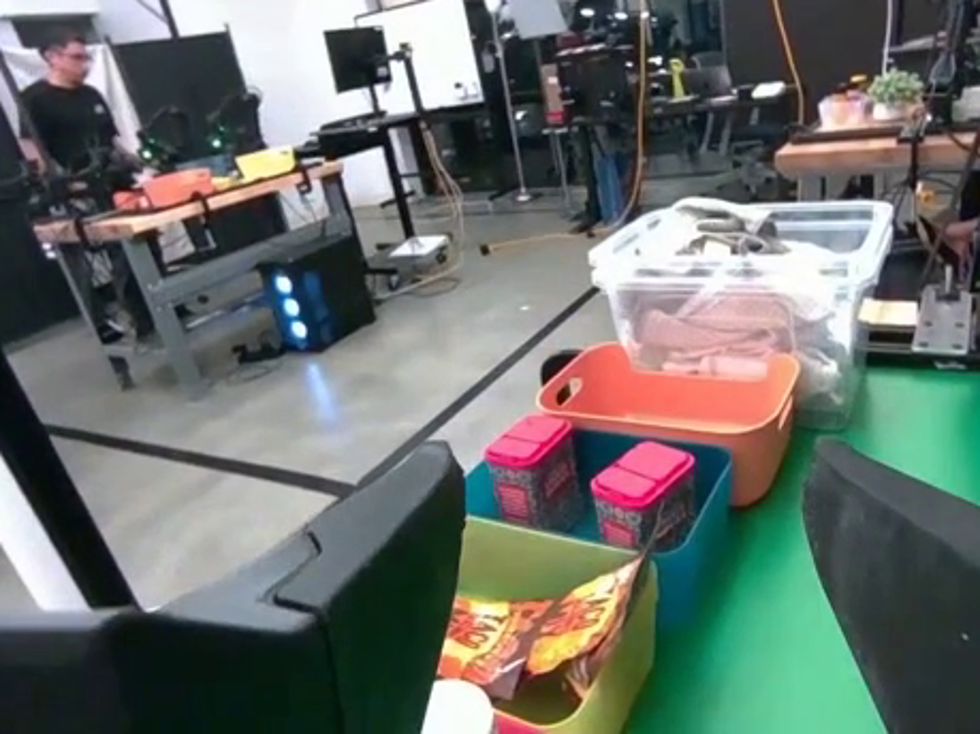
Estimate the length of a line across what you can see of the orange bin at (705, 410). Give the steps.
Actual size ~ 17.7 cm
Opposite edges: (563, 417), (789, 431)
Size in pixels = sqrt((789 - 563)**2 + (431 - 417)**2) = 226 px
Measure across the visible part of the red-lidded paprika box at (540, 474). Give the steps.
Actual size ~ 6.5 cm
Opposite edges: (495, 481), (575, 469)
Size in pixels = sqrt((575 - 495)**2 + (481 - 469)**2) = 81 px
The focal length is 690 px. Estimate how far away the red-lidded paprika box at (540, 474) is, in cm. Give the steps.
Depth = focal length * actual size / size in pixels = 690 * 6.5 / 81 = 55.4 cm
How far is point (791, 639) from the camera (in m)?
0.421
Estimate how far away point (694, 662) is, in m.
0.417
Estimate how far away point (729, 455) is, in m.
0.501
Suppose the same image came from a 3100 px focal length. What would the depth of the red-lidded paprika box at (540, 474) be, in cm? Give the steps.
Depth = focal length * actual size / size in pixels = 3100 * 6.5 / 81 = 248.8 cm
